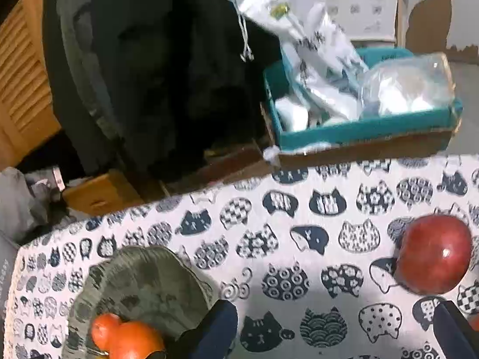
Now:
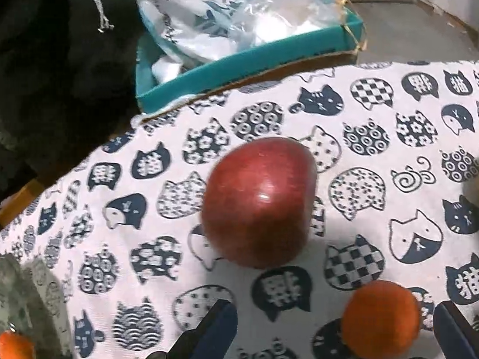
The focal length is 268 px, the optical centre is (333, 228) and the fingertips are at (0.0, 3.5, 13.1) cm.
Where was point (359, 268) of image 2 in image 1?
[475, 301]
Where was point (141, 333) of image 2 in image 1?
[326, 334]
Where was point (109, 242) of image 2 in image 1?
[300, 261]
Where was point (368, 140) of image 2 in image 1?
out of view
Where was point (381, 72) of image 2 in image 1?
out of view
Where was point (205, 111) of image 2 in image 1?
[372, 172]
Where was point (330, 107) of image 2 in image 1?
[460, 189]
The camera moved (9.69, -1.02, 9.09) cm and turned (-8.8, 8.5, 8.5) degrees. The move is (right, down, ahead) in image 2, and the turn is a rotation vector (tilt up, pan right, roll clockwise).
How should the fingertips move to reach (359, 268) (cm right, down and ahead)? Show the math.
In image 1: (475, 301)
Lens distortion: too large to triangulate
Estimated depth ≈ 17.3 cm
Right of the camera = (x - centre x) * depth / focal length = (359 - 333) * 17.3 / 268 = 1.7 cm
Down from the camera = (y - centre y) * depth / focal length = (268 - 228) * 17.3 / 268 = 2.6 cm
From the fingertips = (right, down, depth) - fingertips = (1.7, 2.6, 17.3) - (0.0, 3.5, 13.1) = (1.7, -0.9, 4.2) cm
Between the fingers? no
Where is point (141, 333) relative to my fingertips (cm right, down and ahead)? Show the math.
In image 1: (326, 334)
Lens distortion: too large to triangulate
Estimated depth ≈ 12.9 cm
Right of the camera ≈ -12.3 cm
Down from the camera ≈ 6.7 cm
From the fingertips = (right, down, depth) - fingertips = (-12.3, 6.7, 12.9) - (0.0, 3.5, 13.1) = (-12.3, 3.2, -0.2) cm
Between the fingers? no
